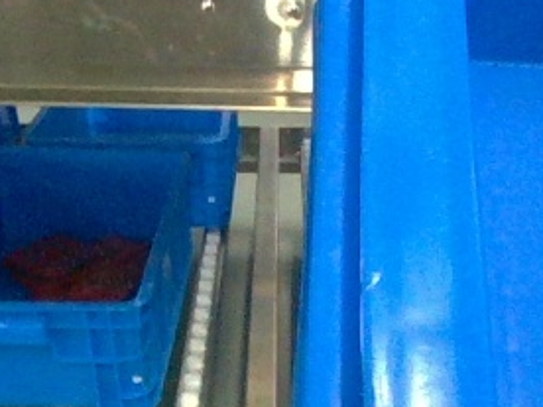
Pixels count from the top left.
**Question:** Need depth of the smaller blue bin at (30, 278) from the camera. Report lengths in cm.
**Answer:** About 117.9 cm.

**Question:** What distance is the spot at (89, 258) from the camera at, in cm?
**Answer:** 120.7 cm.

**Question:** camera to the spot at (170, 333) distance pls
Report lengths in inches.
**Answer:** It's 42.3 in away.

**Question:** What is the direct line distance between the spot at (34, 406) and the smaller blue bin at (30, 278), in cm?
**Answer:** About 23.8 cm apart.

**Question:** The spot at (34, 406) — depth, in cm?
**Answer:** Its depth is about 99.5 cm.

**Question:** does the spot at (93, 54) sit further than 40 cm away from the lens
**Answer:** Yes

